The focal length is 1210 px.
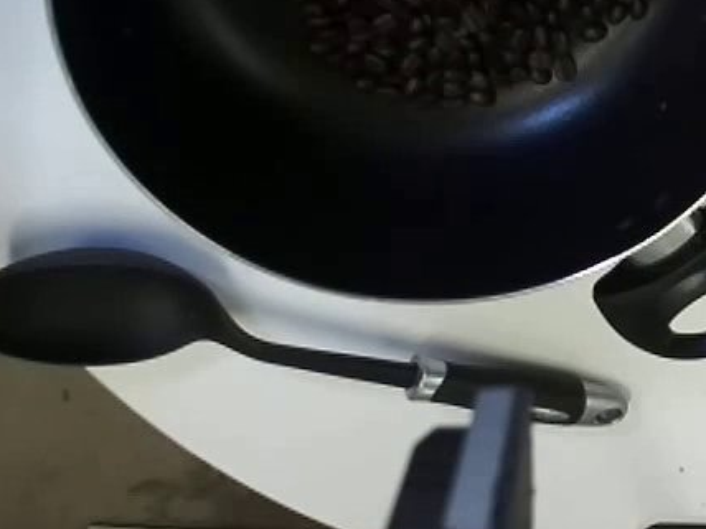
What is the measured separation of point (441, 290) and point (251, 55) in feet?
0.415

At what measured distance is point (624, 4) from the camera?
50.1 cm

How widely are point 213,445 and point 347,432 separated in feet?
0.251

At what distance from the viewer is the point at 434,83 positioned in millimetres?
532

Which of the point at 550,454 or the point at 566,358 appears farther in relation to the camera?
the point at 550,454

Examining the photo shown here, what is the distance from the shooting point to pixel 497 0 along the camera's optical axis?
0.504m

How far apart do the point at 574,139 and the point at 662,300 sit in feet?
0.271

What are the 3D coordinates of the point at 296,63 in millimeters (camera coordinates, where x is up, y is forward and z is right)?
(85, 530, -22)

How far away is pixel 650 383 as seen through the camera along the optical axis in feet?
2.254

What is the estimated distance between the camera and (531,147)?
0.535 m

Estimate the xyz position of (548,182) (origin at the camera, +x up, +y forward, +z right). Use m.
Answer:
(0.036, 0.520, 0.084)

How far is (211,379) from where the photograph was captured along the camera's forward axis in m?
0.690

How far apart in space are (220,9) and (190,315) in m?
0.168

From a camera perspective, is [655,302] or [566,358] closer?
[655,302]

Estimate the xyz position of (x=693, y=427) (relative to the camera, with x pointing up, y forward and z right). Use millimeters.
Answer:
(-101, 718, 207)

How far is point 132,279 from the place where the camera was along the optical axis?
602 mm

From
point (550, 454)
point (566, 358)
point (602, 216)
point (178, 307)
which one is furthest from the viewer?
point (550, 454)

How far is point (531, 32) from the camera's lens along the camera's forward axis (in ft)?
1.678

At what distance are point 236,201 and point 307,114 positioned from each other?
62 millimetres

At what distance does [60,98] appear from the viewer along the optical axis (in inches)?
21.84

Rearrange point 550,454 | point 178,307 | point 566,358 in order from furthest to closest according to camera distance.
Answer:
point 550,454
point 566,358
point 178,307

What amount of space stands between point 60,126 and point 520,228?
0.668 ft
